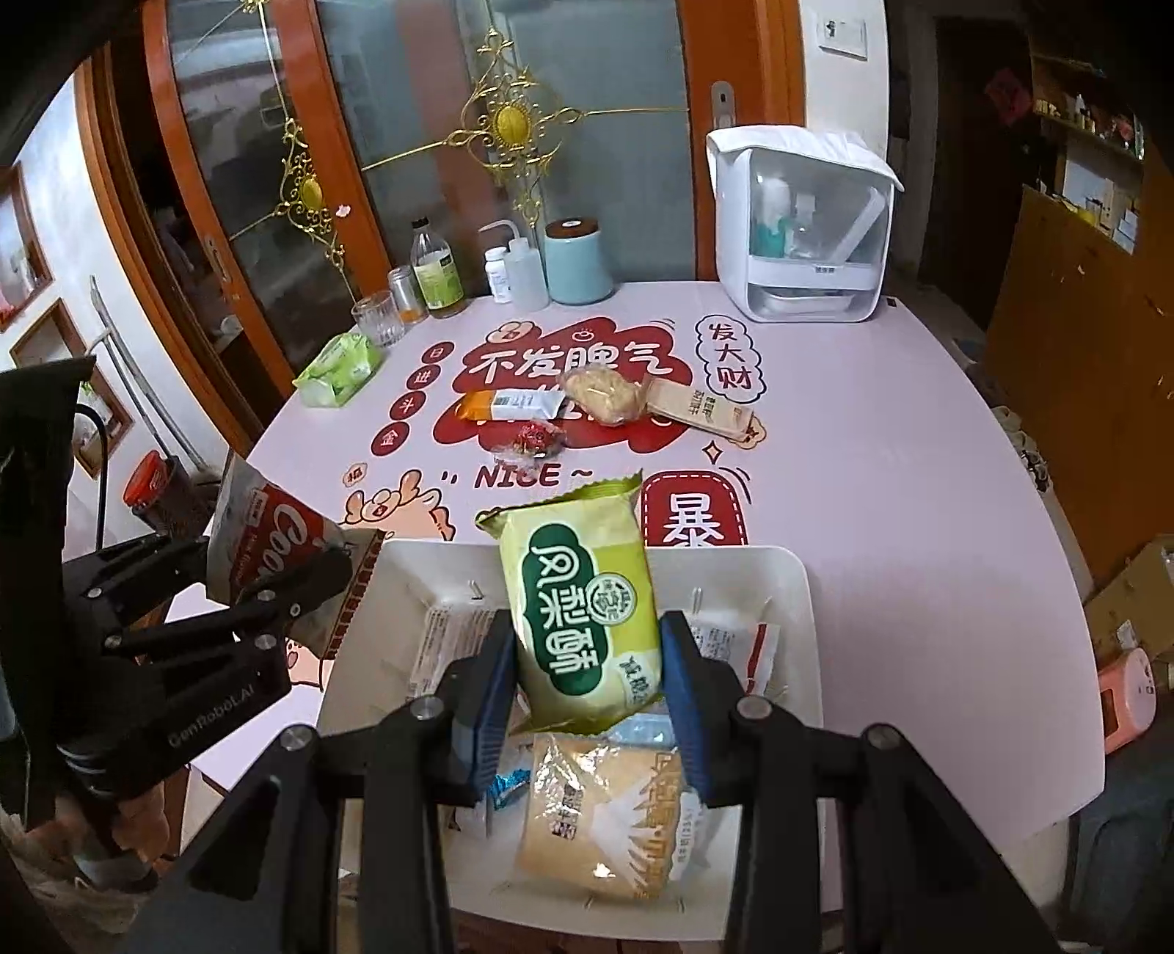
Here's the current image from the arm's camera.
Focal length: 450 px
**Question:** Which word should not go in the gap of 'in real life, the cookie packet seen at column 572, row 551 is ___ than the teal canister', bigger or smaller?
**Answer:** bigger

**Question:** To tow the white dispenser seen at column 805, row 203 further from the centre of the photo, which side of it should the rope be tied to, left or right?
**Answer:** right

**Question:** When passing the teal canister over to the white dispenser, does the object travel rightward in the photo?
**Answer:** yes

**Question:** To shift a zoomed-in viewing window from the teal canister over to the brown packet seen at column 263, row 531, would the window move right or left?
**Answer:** left

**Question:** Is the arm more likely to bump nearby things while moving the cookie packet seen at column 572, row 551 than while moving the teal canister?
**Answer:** no

